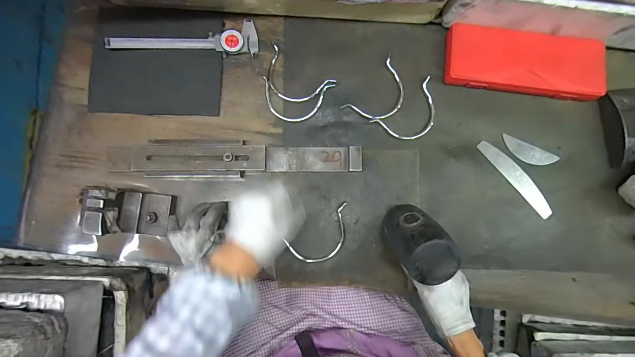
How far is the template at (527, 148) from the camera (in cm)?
49.9
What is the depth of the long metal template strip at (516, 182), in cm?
49.4
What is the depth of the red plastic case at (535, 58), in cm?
49.1
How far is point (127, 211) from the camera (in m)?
0.403
